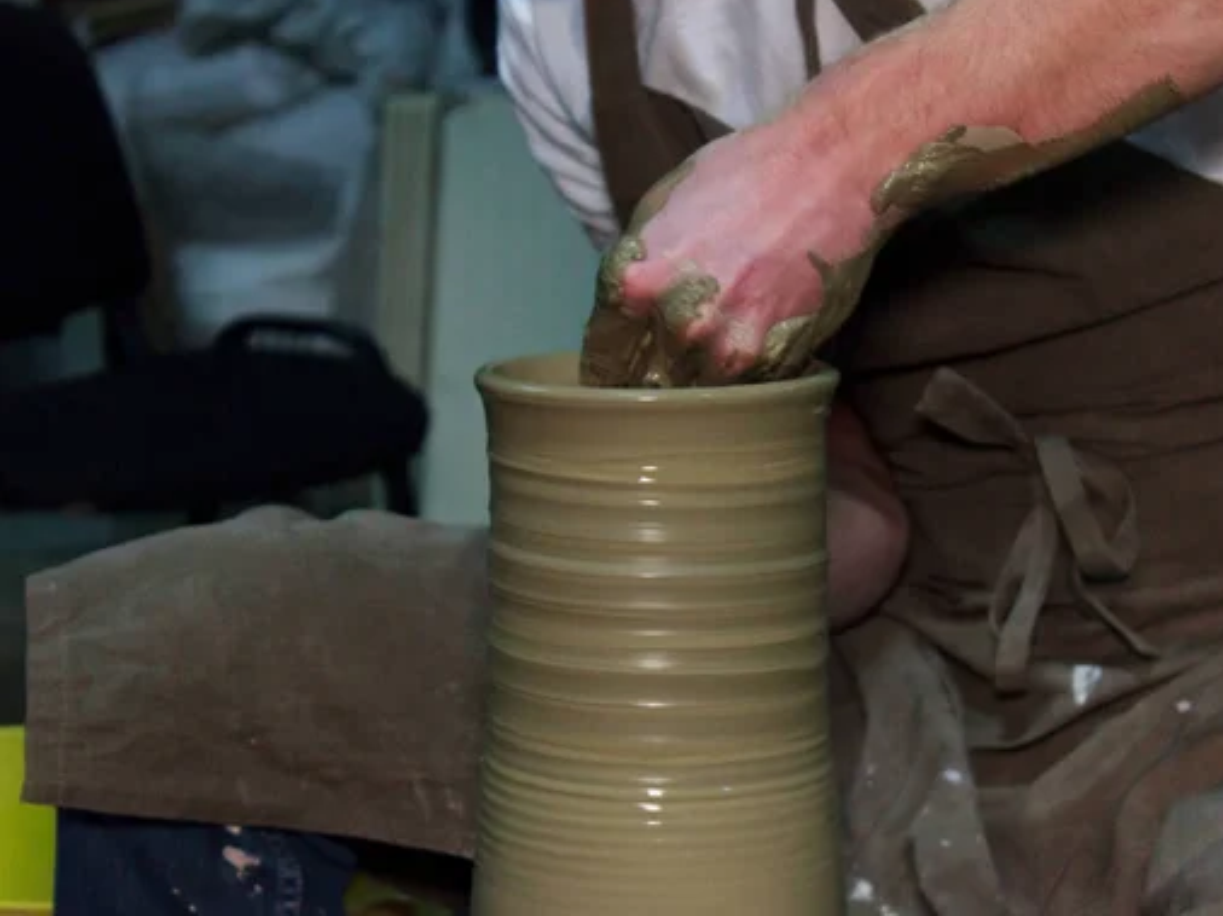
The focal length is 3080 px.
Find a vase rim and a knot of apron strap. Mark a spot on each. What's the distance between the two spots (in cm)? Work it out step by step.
Vase rim: pixel (571, 392), depth ~ 135.3 cm
Knot of apron strap: pixel (1042, 523), depth ~ 163.9 cm
Offset across the image ~ 24.5 cm
Depth offset = 163.9 - 135.3 = 28.6 cm
Total distance = sqrt(offset across the image**2 + depth offset**2) = sqrt(24.5**2 + 28.6**2) = 37.7 cm
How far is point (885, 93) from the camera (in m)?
1.407
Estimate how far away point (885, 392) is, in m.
1.719
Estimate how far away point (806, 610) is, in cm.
140.5
